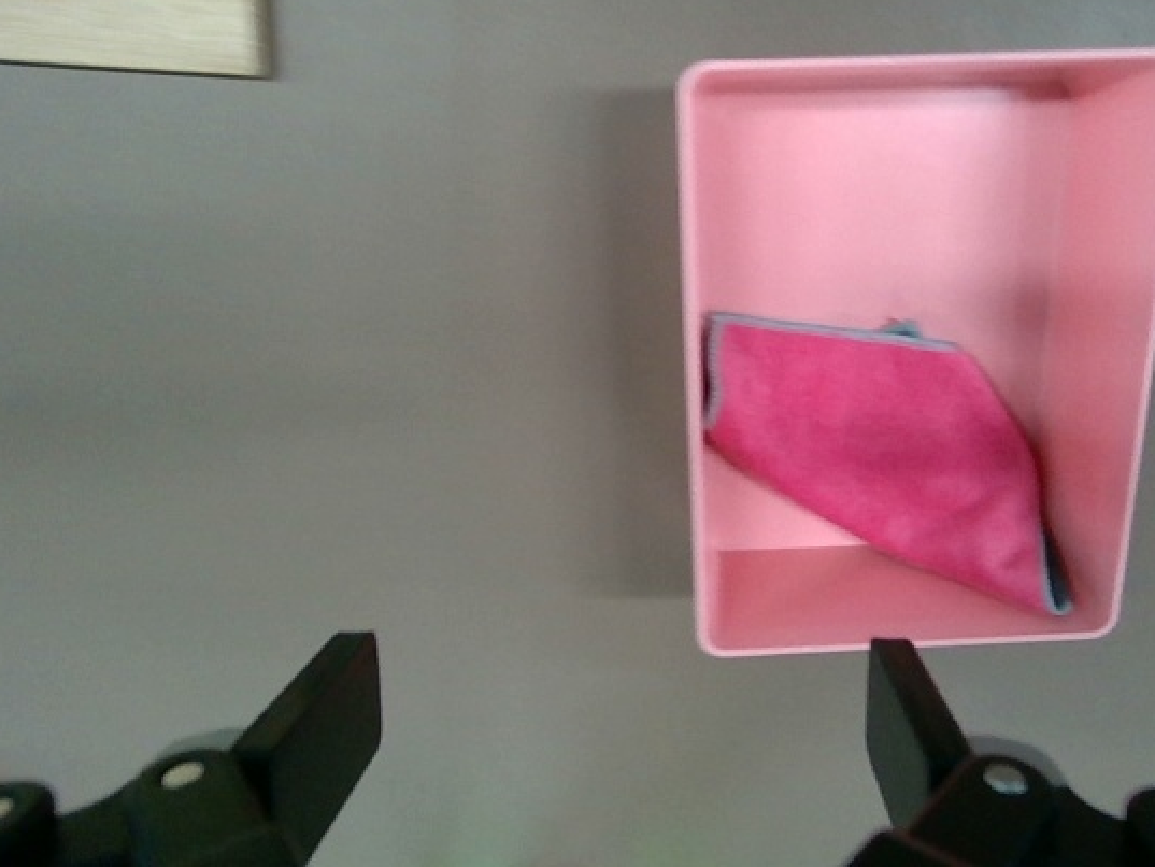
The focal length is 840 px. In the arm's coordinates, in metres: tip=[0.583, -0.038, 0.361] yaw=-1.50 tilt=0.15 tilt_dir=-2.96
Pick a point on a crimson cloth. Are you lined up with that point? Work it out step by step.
Crimson cloth: pixel (887, 467)
Going straight down, the gripper lands at: (653, 296)
Gap right in the picture ≈ 0.147 m
Gap up in the picture ≈ -0.113 m
Picture right, in the arm's axes = (cos(yaw), sin(yaw)) = (cos(-1.50), sin(-1.50)) = (0.071, -0.997)
Picture up, in the arm's axes = (-sin(yaw), cos(yaw)) = (0.997, 0.071)
Move = gap right * picture right + gap up * picture up = 0.147 * (0.071, -0.997) + (-0.113) * (0.997, 0.071) = (-0.102, -0.155) m
Goal = tip + move = (0.583, -0.038) + (-0.102, -0.155) = (0.481, -0.193) m
Length of the move = sqrt((-0.102)^2 + (-0.155)^2) = 0.186 m
Lined up (within 0.02 m)? 0.186 >= 0.02, so no
